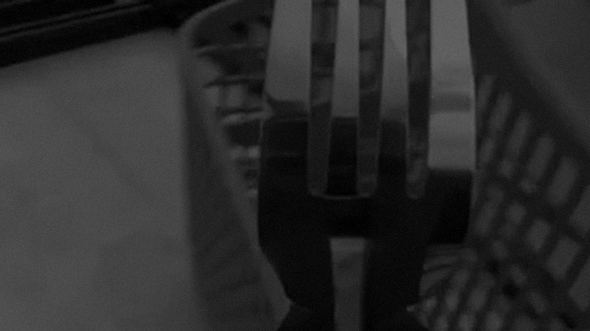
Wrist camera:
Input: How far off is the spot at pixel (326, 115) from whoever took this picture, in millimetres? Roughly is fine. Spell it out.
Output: eighty-eight millimetres
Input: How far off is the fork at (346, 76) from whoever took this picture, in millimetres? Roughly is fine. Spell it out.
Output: eighty-eight millimetres
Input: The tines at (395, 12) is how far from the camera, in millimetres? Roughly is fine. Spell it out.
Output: ninety millimetres
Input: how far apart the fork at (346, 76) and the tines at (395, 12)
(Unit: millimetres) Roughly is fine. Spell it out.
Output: twelve millimetres
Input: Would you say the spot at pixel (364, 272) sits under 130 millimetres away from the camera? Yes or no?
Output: yes
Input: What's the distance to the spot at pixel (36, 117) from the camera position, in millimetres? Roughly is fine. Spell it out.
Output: four hundred twenty-three millimetres
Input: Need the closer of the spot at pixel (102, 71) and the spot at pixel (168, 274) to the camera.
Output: the spot at pixel (168, 274)
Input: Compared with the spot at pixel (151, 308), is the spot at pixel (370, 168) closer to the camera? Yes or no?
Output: yes
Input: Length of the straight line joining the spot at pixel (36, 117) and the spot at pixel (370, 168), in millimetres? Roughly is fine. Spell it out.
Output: three hundred eighty-four millimetres
